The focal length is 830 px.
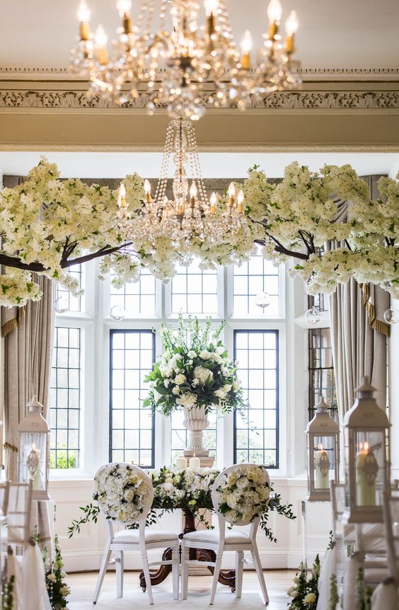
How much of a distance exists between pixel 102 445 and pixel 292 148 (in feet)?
13.7

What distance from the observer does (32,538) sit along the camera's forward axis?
5602 millimetres

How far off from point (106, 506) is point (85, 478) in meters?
2.16

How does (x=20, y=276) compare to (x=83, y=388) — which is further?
(x=83, y=388)

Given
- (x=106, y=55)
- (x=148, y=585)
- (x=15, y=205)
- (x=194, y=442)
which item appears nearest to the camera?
(x=106, y=55)

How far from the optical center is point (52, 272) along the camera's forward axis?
612 centimetres

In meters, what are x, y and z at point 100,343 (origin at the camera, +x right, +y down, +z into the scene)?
(-1.17, 0.45, 9.76)

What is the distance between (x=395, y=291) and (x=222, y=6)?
3.18 meters

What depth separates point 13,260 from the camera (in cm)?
628

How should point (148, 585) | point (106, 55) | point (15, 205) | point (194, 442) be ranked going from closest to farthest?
point (106, 55) → point (15, 205) → point (148, 585) → point (194, 442)

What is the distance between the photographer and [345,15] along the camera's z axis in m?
6.33

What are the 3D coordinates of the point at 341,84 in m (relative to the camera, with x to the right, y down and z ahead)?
(1.30, -2.02, 7.62)

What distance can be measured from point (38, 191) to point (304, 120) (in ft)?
9.14

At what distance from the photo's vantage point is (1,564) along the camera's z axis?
179 inches

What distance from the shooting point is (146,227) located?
237 inches

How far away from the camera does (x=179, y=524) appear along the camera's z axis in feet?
30.6

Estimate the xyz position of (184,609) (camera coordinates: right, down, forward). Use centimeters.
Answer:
(-12, 258, 705)

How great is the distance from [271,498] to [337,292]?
253cm

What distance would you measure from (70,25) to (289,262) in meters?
4.38

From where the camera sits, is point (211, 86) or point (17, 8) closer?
point (17, 8)

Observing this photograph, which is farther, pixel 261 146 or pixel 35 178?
pixel 261 146

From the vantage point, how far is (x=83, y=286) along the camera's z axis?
32.5 feet

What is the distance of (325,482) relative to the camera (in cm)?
635
